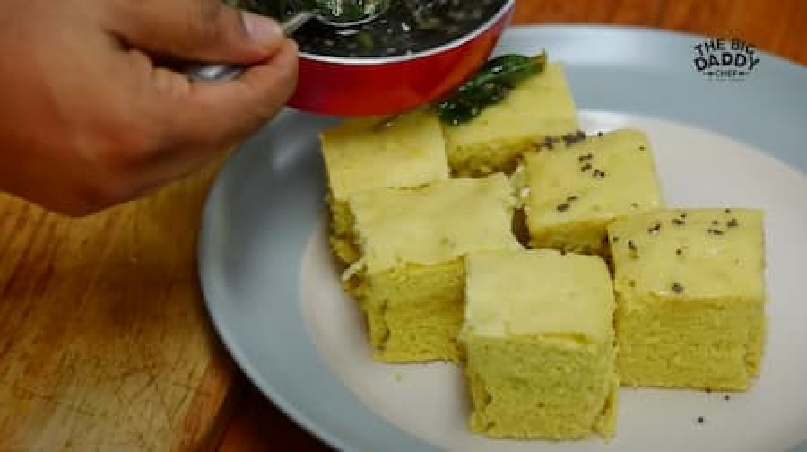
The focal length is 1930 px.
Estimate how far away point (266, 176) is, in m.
0.65
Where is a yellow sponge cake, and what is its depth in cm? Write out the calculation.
Location: (540, 345)
Endpoints: (526, 252), (555, 438)
Size in pixels = √((555 − 526)² + (438 − 252)²) = 188 px
True size ≈ 5.5 cm
Depth = focal length × true size ÷ size in pixels = 1930 × 5.5 ÷ 188 = 56.5 cm
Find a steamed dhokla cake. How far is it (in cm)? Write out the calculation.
Location: (424, 260)
Endpoints: (375, 357), (465, 178)
Size in pixels = √((465 − 375)² + (357 − 178)²) = 200 px
True size ≈ 6.1 cm
Depth = focal length × true size ÷ size in pixels = 1930 × 6.1 ÷ 200 = 58.9 cm
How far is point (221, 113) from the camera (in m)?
0.51
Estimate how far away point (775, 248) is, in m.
0.62
